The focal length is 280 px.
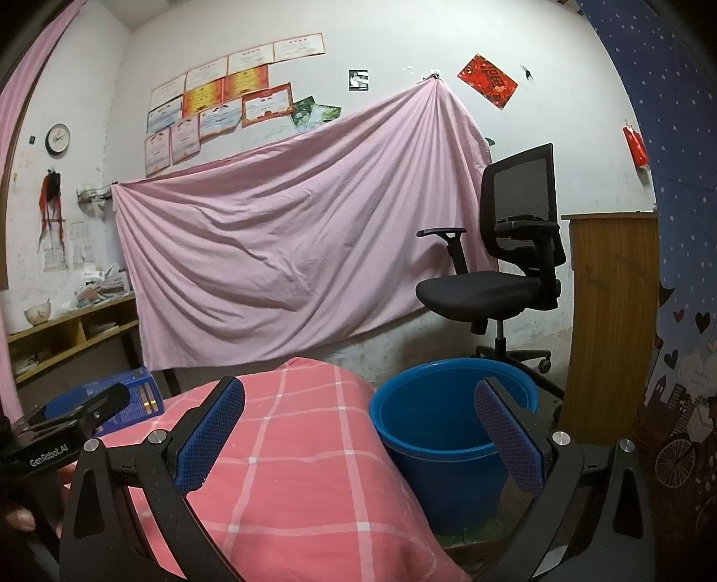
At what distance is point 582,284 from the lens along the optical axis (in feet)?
1.76

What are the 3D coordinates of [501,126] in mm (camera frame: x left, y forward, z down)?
(-811, 1152, -965)

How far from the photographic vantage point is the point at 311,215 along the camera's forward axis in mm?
1186

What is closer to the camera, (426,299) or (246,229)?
(426,299)

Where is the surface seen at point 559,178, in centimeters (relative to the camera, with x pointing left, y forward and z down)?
(-123.4, 120.9, -72.9)

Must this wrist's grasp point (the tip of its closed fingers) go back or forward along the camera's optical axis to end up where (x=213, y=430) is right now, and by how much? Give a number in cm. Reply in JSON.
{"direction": "back", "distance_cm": 5.1}

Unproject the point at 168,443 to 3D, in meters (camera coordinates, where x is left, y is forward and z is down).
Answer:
(0.056, 0.060, 0.043)

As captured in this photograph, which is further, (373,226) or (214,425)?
(373,226)

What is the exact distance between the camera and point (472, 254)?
119.6 centimetres

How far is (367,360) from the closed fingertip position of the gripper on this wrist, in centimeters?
125.3

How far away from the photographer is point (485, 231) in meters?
1.10

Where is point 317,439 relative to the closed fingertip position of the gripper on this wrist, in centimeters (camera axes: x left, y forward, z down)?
(4.5, 15.1, 12.2)

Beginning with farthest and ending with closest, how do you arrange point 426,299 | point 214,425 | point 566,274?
point 566,274 → point 426,299 → point 214,425

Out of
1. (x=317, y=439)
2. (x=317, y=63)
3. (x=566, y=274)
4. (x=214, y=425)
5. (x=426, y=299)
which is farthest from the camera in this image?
(x=566, y=274)

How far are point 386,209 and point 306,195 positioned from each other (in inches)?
14.39

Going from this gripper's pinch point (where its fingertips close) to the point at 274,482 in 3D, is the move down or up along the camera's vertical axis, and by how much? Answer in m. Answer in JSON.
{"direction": "down", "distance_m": 0.137}

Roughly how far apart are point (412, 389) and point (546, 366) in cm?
96.8

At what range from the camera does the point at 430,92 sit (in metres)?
1.09

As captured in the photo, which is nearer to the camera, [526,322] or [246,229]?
[246,229]

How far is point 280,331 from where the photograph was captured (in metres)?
1.24

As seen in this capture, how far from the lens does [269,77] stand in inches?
41.94

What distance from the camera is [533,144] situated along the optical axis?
117.1 centimetres

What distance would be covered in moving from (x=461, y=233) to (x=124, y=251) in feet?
5.65

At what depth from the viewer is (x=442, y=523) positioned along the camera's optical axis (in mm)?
341

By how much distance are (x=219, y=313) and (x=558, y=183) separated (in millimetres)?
2014

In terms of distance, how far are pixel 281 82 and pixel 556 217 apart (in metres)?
1.42

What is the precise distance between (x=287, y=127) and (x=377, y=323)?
3.475 feet
